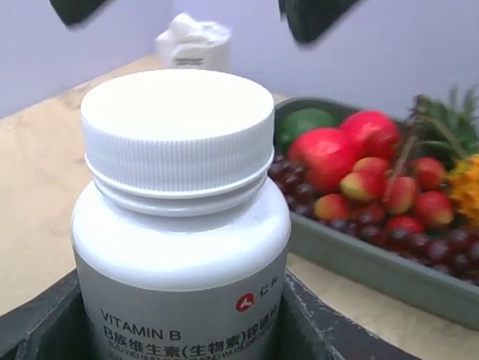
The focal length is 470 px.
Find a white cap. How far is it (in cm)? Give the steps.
Position in the image: (173, 133)
Edges: (83, 133), (272, 133)
Size in pixels = 272 - 83 = 189 px
Actual size ≈ 3.5 cm
Depth = focal length × actual size / size in pixels = 470 × 3.5 / 189 = 8.7 cm
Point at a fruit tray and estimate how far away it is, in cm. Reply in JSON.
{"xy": [465, 304], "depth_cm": 39.7}
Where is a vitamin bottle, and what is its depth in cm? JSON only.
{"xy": [182, 219], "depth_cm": 8.7}
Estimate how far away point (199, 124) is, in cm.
8.3
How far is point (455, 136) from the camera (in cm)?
50.4
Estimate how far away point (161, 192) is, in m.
0.08
